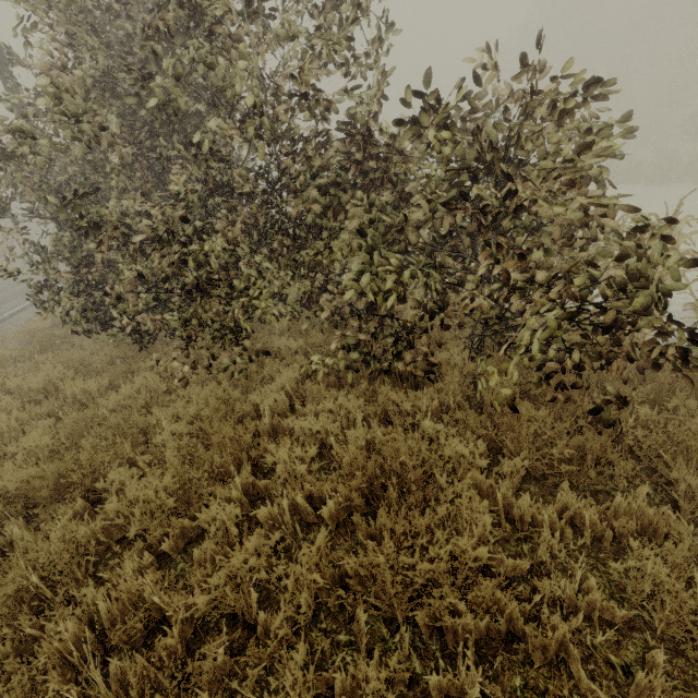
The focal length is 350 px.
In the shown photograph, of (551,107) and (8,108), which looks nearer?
(551,107)

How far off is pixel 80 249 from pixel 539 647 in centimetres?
821

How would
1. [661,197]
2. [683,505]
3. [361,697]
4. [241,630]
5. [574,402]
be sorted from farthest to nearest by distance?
1. [661,197]
2. [574,402]
3. [683,505]
4. [241,630]
5. [361,697]

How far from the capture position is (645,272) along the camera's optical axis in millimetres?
2645

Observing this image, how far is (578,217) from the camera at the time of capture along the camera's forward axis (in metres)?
2.48

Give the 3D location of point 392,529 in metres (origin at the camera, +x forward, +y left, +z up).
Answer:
(2.89, -0.36, -1.49)

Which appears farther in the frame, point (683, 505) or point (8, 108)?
point (8, 108)

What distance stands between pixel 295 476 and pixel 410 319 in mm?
2075

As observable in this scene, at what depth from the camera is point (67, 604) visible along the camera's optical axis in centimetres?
296

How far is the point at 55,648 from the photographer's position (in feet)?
7.93

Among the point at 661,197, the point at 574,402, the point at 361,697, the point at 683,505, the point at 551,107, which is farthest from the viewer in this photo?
the point at 661,197

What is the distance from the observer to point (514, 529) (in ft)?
9.68

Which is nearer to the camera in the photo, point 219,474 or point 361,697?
point 361,697

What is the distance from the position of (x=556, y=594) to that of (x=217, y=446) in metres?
3.29

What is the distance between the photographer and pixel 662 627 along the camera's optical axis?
2.19 meters

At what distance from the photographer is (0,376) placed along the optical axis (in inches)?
294

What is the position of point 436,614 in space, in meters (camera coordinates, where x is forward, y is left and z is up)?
(2.19, -0.55, -1.67)

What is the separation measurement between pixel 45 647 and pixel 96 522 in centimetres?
115

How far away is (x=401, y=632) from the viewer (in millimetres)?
2225

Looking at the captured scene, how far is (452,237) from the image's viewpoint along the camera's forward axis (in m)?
3.97

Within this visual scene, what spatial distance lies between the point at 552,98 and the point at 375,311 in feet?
8.19
